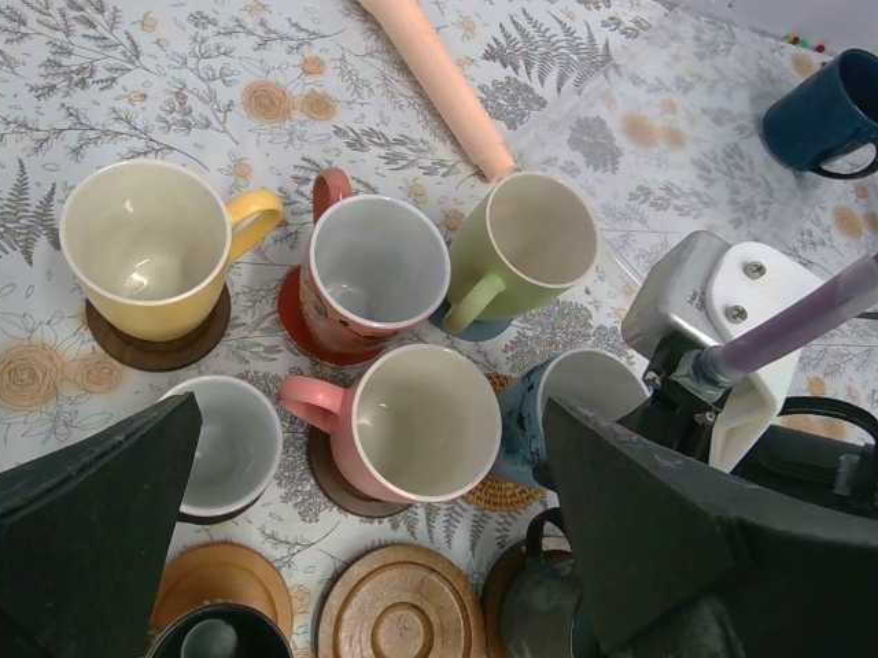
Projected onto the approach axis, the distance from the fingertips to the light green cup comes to 251 mm.
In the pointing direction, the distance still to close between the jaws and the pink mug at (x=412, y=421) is 130 mm.
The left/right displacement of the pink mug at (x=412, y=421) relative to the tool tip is 26 mm to the right.
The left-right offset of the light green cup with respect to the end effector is 112 mm to the right.
